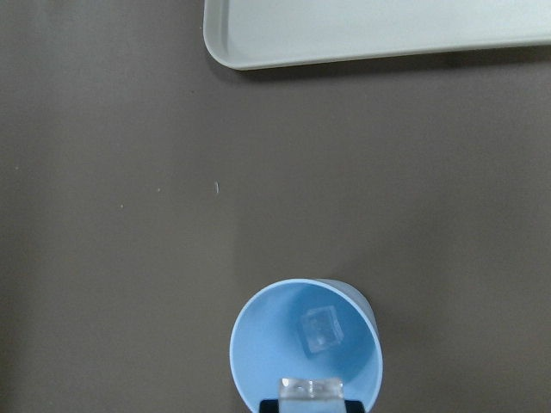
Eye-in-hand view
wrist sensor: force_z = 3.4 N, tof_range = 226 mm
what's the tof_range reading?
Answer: 226 mm
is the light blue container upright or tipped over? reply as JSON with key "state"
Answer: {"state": "upright"}
Does pixel (343,182) appear closer to the camera than the cup @ (267,345) in this picture? Answer yes or no.
Answer: no
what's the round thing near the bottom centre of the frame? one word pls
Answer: Cup
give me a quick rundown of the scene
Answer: A pale blue cup sits on a dark grey-brown surface with a small clear square-looking piece inside it. Part of a white tray shows along the top edge, and the tip of what looks like the gripper is at the bottom over the cup. The rest of the surface is mostly bare apart from a few tiny specks.
